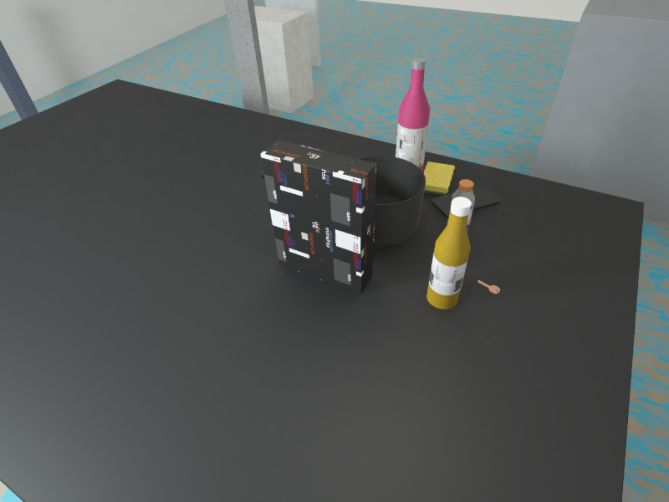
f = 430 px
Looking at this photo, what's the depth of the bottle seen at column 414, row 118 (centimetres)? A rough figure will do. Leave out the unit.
103

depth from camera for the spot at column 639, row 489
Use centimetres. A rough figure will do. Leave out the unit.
116

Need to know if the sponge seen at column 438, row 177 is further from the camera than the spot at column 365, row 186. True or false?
True.

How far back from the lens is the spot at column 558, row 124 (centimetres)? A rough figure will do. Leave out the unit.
194

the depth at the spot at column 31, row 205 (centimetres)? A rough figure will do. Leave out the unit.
113

